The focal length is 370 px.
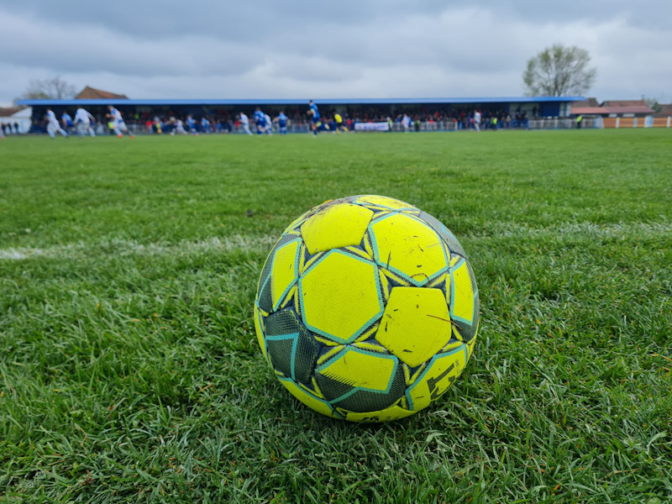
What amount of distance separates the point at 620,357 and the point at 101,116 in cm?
5720

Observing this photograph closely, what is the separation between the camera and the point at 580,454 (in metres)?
1.32

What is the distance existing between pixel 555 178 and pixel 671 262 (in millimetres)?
4202

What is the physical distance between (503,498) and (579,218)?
3.47 m

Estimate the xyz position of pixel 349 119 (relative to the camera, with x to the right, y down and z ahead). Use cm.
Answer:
(185, -1769, 4966)

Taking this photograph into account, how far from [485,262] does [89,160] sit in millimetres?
12797

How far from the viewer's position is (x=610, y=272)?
250 centimetres

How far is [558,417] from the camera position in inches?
57.4

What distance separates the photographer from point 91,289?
268cm

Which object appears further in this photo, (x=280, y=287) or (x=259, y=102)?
(x=259, y=102)

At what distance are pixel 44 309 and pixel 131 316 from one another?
1.97 feet

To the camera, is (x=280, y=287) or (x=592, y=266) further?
(x=592, y=266)

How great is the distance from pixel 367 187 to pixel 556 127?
48.2 m

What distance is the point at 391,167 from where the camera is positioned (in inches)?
334

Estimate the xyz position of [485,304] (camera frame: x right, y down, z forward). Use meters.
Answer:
(0.90, 0.32, 2.23)

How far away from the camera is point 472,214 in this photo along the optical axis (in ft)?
13.4

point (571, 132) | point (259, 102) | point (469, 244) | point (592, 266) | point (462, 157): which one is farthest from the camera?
point (259, 102)

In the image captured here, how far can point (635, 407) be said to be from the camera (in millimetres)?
1446

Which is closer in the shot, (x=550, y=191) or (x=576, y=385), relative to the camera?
(x=576, y=385)

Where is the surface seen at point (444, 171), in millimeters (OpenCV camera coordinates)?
(2151, -1586, 7344)

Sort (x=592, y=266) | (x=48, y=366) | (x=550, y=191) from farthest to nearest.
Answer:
(x=550, y=191) → (x=592, y=266) → (x=48, y=366)

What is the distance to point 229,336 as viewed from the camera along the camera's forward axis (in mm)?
2061

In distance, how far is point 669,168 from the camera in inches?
290
